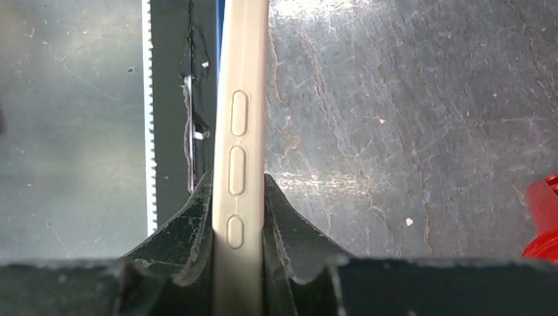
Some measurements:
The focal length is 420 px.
Query: i need the depth for the point at (116, 209)
A: 52.9 cm
B: 24.1 cm
Result: A
Query: is the point at (516, 1) closer than 90 cm to the camera
A: Yes
B: No
Result: A
Query: Work out how far the point at (155, 84) is from the camera's viewpoint.
A: 109.4 cm
B: 164.0 cm
C: 73.0 cm
D: 48.7 cm
Result: D
Query: The point at (306, 9) or the point at (538, 191): which one is nearer the camera?
A: the point at (538, 191)
B: the point at (306, 9)
Result: A
Query: Pick the farther one: the point at (319, 152) or the point at (516, 52).
A: the point at (516, 52)
B: the point at (319, 152)
Result: B
